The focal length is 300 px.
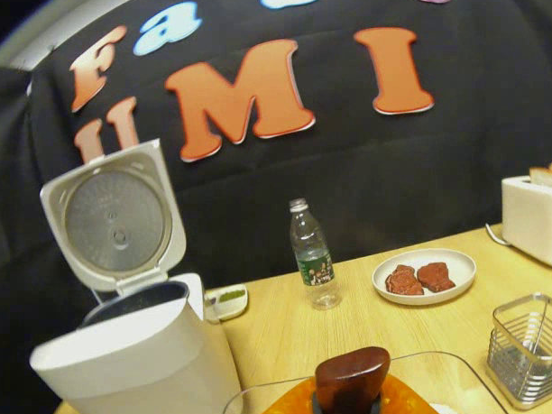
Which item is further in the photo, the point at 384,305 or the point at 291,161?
the point at 291,161

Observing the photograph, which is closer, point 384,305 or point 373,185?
point 384,305

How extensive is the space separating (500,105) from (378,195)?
1.519 ft

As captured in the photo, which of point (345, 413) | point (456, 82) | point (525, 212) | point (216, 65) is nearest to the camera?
point (345, 413)

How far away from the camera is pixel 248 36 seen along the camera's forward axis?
0.67 meters

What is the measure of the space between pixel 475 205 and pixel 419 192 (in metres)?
0.17

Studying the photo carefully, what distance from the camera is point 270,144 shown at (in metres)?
0.73

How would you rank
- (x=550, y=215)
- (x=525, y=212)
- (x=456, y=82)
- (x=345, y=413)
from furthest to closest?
(x=456, y=82)
(x=525, y=212)
(x=550, y=215)
(x=345, y=413)

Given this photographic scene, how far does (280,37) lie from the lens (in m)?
0.66

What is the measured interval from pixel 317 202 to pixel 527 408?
2.190 feet

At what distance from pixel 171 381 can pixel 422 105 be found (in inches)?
31.30

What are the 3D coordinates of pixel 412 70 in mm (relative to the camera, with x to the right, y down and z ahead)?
(321, -419, 616)

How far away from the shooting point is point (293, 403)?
0.291 ft

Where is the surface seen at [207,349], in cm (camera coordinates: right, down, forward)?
(-8.5, 17.4, 28.3)

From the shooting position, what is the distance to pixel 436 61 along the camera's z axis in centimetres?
59.4

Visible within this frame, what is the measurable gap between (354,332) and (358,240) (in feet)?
1.25

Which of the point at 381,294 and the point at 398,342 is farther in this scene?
the point at 381,294

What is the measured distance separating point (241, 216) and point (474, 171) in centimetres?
64.2

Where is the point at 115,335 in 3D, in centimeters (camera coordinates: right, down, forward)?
(-18.2, 14.0, 24.7)

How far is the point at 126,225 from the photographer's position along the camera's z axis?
0.46 m

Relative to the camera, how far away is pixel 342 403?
0.08m

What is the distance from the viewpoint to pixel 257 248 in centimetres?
79.0

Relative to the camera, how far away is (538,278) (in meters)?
0.33
